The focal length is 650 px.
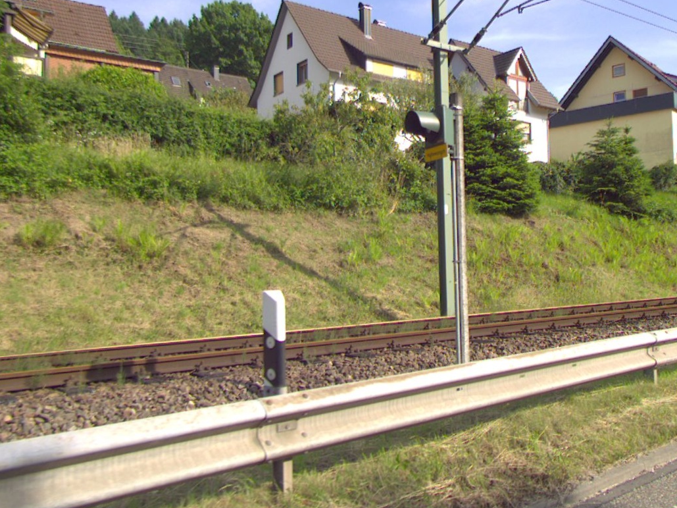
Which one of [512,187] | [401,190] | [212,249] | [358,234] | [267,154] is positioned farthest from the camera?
[512,187]

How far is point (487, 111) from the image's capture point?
23.7 meters

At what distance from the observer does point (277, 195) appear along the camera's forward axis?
18.3m

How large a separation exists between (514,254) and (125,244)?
1144cm

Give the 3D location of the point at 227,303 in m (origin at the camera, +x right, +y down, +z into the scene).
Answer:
(-2.22, 0.96, 13.24)

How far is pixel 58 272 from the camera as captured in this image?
501 inches

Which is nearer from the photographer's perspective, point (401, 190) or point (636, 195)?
point (401, 190)

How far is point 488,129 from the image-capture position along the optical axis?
75.7 feet

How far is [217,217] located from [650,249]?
645 inches

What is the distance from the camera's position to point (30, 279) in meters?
12.2

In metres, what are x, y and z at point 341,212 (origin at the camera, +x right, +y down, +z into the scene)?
(0.10, -1.16, 19.09)

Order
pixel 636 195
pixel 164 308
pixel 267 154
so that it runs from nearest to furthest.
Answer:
pixel 164 308, pixel 267 154, pixel 636 195

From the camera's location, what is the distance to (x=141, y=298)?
12721 mm

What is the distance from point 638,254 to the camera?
23779 millimetres

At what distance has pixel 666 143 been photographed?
52.2 m

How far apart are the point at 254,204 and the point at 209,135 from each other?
3.71 m

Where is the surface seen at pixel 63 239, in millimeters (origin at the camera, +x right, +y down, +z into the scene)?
(-5648, -292, 13604)

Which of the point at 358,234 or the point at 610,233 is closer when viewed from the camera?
the point at 358,234

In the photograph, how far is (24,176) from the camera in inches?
573

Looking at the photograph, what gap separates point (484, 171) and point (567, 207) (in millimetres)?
5277

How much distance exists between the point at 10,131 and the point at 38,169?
1349 mm

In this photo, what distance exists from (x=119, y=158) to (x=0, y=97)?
2.88 meters

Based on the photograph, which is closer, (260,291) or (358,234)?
(260,291)
